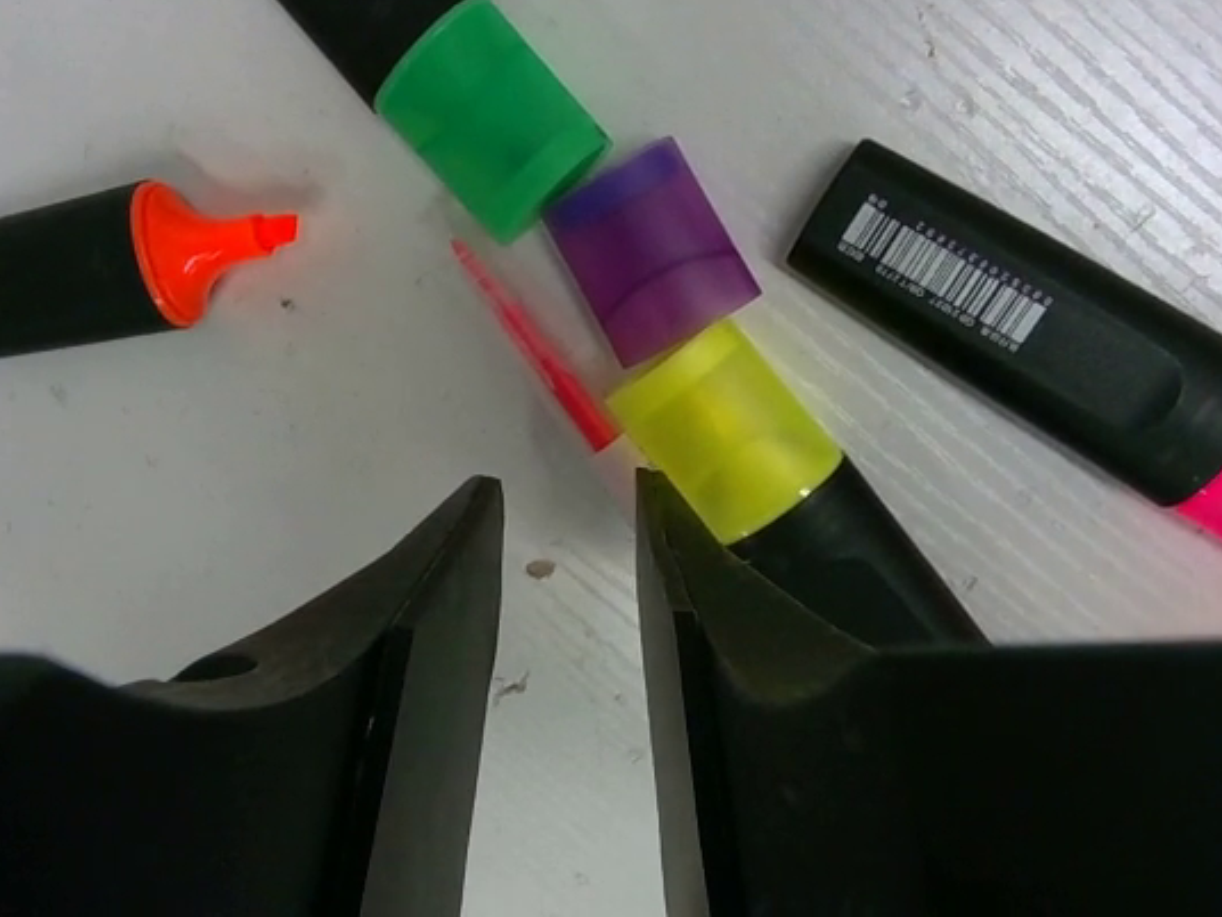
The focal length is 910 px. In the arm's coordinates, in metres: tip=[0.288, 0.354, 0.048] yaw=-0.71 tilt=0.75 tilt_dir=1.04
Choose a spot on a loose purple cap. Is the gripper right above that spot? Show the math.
Loose purple cap: pixel (657, 247)
Spot straight below the gripper: (588, 464)
Offset right in the picture ~ 0.014 m
Offset up in the picture ~ 0.040 m
Picture right, in the arm's axes = (cos(yaw), sin(yaw)) = (cos(-0.71), sin(-0.71)) = (0.758, -0.652)
Picture up, in the arm's axes = (-sin(yaw), cos(yaw)) = (0.652, 0.758)
Move = offset right * picture right + offset up * picture up = 0.014 * (0.758, -0.652) + 0.040 * (0.652, 0.758) = (0.037, 0.021) m
Goal = tip + move = (0.288, 0.354) + (0.037, 0.021) = (0.325, 0.375) m
Length of the move = sqrt(0.037**2 + 0.021**2) = 0.043 m
Lined up (within 0.02 m)? 0.043 >= 0.02, so no
